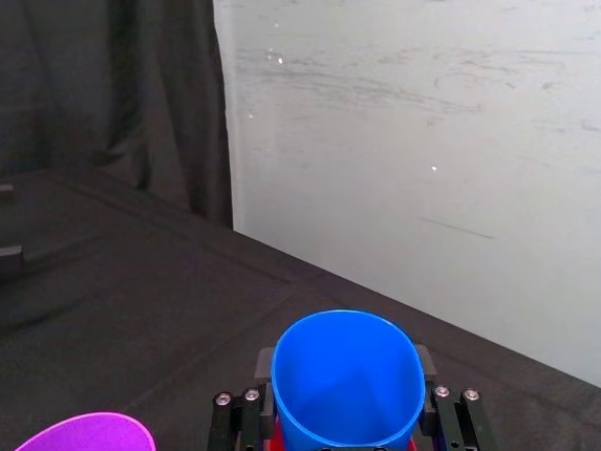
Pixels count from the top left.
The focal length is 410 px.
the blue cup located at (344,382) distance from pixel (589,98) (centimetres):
49.2
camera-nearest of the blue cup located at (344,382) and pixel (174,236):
blue cup located at (344,382)
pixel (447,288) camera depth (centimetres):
68.7
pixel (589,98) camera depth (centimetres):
48.0
